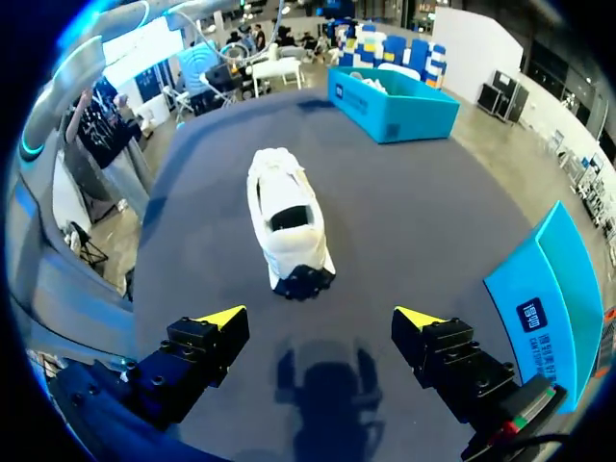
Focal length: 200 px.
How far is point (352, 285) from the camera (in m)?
0.286
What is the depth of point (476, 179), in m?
0.420
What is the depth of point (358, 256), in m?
0.312
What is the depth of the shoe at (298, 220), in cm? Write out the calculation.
True size: about 8.3 cm
Edges: (255, 231), (322, 214)
Apparent size = sqrt((322 - 255)^2 + (231 - 214)^2) = 69 px
Depth = focal length * true size / apparent size = 200 * 8.3 / 69 = 24.1 cm
